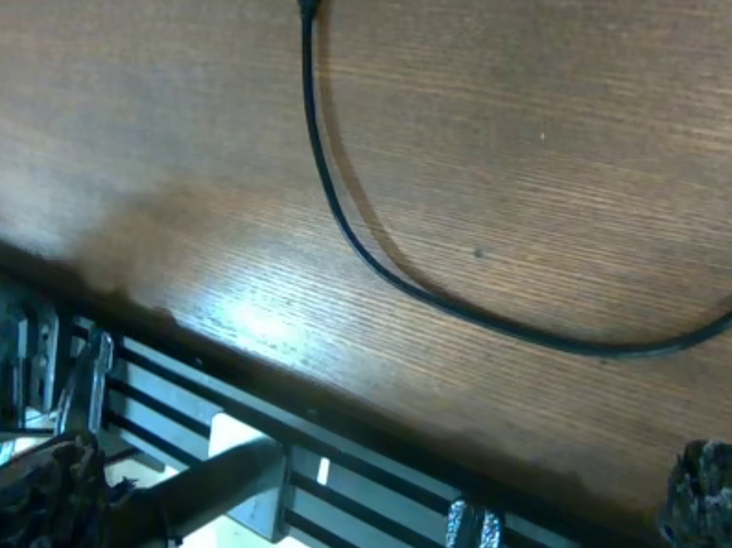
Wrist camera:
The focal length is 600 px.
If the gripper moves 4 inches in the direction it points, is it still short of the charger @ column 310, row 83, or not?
yes
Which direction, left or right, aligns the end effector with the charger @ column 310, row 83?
left
